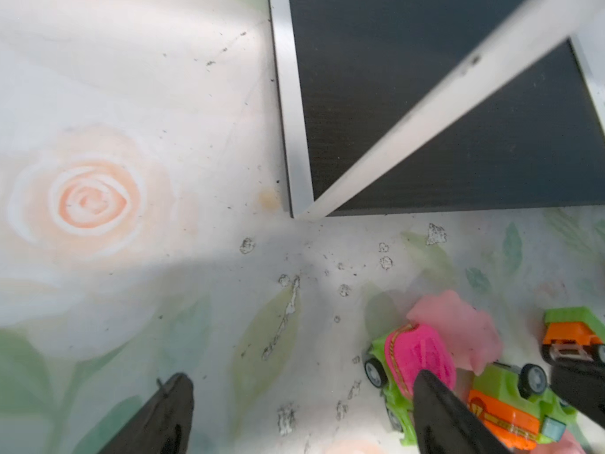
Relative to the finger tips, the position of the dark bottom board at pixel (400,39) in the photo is higher.
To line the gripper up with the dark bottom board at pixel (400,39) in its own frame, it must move 9.3 centimetres up.
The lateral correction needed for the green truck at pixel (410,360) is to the right.
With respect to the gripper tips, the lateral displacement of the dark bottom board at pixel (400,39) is 6.8 centimetres to the right.
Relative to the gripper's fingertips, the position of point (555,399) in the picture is lower.
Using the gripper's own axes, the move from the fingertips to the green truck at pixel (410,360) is 4.9 centimetres to the right, 3.0 centimetres down and 2.8 centimetres forward.
